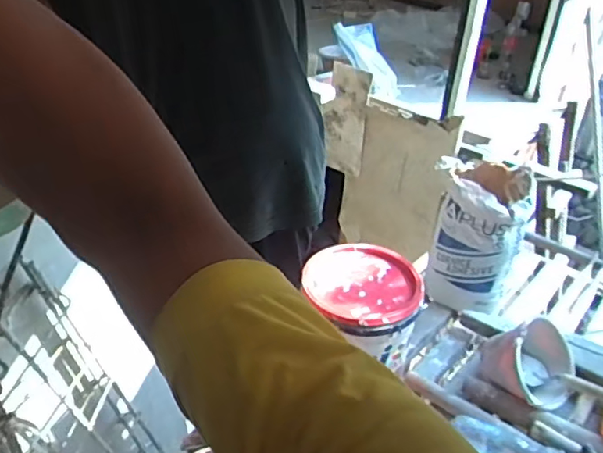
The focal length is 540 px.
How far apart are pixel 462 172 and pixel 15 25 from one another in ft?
5.094

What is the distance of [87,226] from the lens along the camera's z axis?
281 mm

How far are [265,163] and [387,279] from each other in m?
0.755

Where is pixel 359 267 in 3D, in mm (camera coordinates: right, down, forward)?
(151, 106, 1409)

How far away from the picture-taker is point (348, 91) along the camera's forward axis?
2782 mm

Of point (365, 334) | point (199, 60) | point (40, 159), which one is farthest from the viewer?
point (365, 334)

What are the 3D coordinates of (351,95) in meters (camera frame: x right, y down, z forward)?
(0.254, -0.670, 2.785)

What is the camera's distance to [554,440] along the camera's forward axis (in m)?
1.355

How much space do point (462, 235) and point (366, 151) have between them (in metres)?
1.312

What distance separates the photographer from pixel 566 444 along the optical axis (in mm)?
1339

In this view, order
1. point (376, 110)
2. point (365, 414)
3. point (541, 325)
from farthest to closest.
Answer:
point (376, 110) > point (541, 325) > point (365, 414)

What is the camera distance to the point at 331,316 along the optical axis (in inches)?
50.62

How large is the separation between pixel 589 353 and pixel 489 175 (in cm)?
57.9

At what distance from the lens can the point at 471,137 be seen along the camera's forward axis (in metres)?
2.636

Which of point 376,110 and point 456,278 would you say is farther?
point 376,110

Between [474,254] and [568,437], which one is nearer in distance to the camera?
[568,437]

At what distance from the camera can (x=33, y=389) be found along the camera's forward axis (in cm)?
132.8

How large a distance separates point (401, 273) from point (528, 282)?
1.166 metres

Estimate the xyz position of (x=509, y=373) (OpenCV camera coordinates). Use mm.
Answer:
(544, 385, 1420)

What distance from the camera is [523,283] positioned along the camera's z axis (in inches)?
93.68

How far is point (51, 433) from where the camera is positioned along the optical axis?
4.542 ft

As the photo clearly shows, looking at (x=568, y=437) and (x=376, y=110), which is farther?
(x=376, y=110)

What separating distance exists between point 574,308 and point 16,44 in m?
2.380
